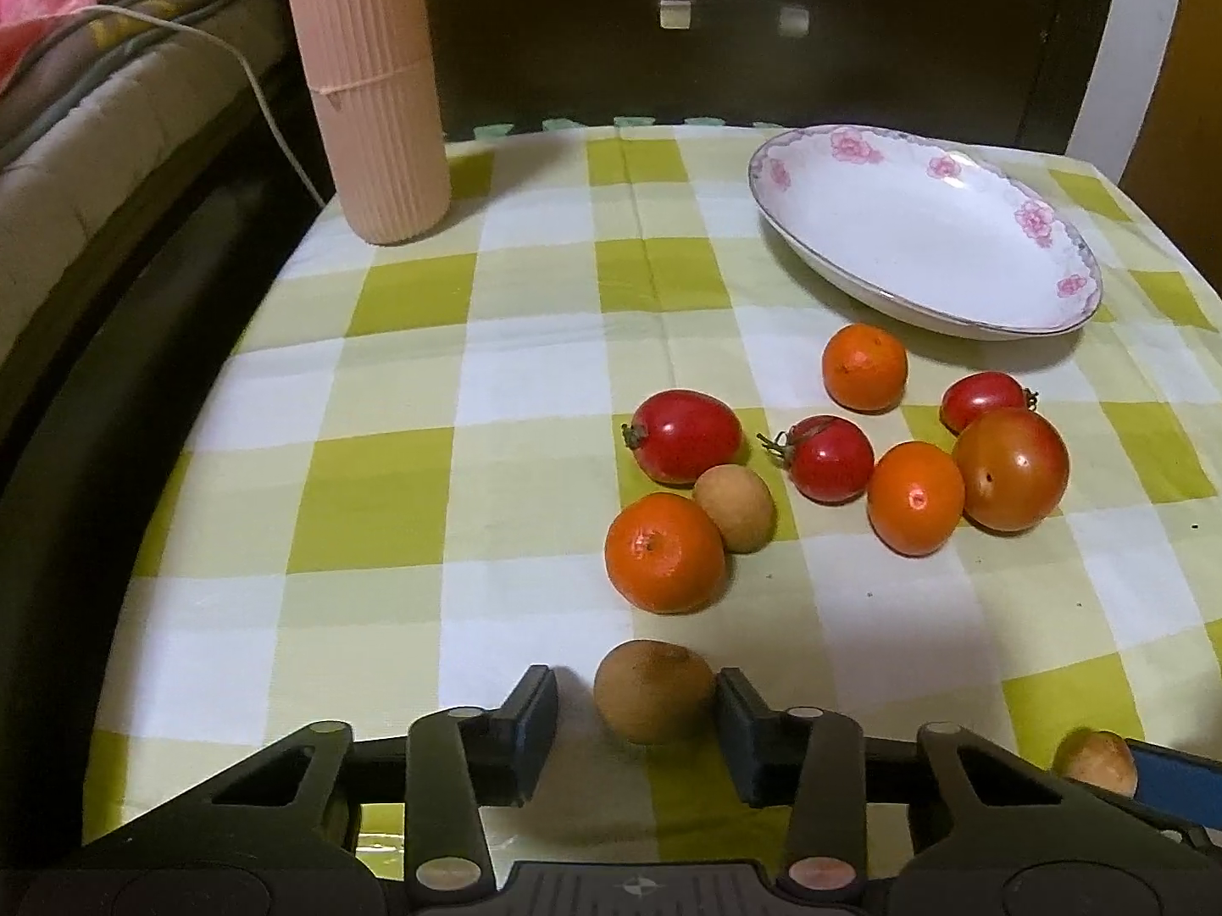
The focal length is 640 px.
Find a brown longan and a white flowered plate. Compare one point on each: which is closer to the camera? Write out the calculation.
Brown longan: pixel (654, 691), depth ≈ 14.7 cm
White flowered plate: pixel (1040, 221), depth ≈ 26.3 cm
Depths: 14.7 < 26.3
Closer to the camera: brown longan
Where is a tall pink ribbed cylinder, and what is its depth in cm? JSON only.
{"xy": [372, 104], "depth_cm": 20.7}
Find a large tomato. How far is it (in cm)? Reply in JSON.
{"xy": [1012, 469], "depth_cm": 17.5}
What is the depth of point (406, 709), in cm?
16.3
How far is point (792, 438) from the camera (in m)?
0.194
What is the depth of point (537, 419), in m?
0.219
